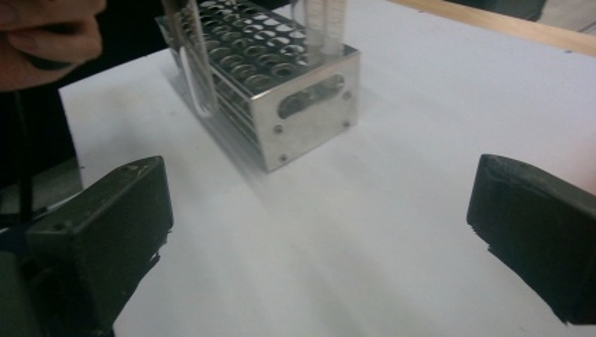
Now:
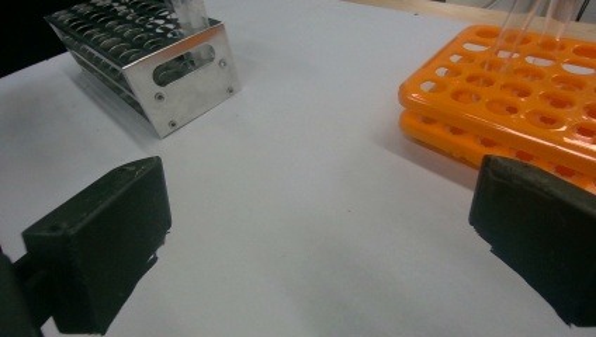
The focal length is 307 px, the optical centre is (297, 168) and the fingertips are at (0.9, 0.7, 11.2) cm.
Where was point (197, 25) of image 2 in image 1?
[331, 52]
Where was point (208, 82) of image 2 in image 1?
[328, 115]
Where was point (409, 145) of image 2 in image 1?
out of view
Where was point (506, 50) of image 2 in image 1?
out of view
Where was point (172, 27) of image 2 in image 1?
[300, 50]
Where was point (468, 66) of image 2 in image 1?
out of view
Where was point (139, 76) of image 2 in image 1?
[265, 108]
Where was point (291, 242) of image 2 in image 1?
out of view
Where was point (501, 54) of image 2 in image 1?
out of view
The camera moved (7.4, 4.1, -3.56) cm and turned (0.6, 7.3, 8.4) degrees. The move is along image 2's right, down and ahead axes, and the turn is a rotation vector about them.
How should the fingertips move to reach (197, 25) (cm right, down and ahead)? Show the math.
Same point in image 1: (331, 52)
Lens distortion: small
Corrected for the turn = (331, 52) rotated by (-0.6, -7.3, -8.4) degrees = (275, 55)
Shift in x = 275 - 197 = 78 px
Pixels from centre = 275 - 297 = -22 px
Depth = (focal length * move right - pixels from centre * move ahead) / shift = (307 * 7.4 - (-22) * (-3.56)) / 78 = (2271.8 - 78.32) / 78 = 2193.48 / 78 = 28.1 cm
Right of the camera ~ -9.3 cm
Down from the camera ~ -13.2 cm
Offset = (right, down, depth) - fingertips = (-9.3, -13.2, 28.1) - (0.9, 0.7, 11.2) = (-10.2, -13.9, 16.9) cm
Would closing now pinch that exact spot? no
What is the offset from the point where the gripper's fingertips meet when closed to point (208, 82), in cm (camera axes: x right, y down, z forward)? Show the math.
Same point in image 1: (328, 115)
Lens distortion: small
Corrected for the turn = (328, 115) rotated by (-0.6, -7.3, -8.4) degrees = (281, 117)
Shift in x = 281 - 208 = 73 px
Pixels from centre = 281 - 297 = -16 px
Depth = (focal length * move right - pixels from centre * move ahead) / shift = (307 * 7.4 - (-16) * (-3.56)) / 73 = (2271.8 - 56.96) / 73 = 2214.84 / 73 = 30.3 cm
Right of the camera = (x - centre x) * depth / focal length = (208 - 297) * 30.3 / 307 = -8.8 cm
Down from the camera = (y - centre y) * depth / focal length = (82 - 168) * 30.3 / 307 = -8.5 cm
Offset = (right, down, depth) - fingertips = (-8.8, -8.5, 30.3) - (0.9, 0.7, 11.2) = (-9.7, -9.2, 19.1) cm
Would closing now pinch that exact spot? no
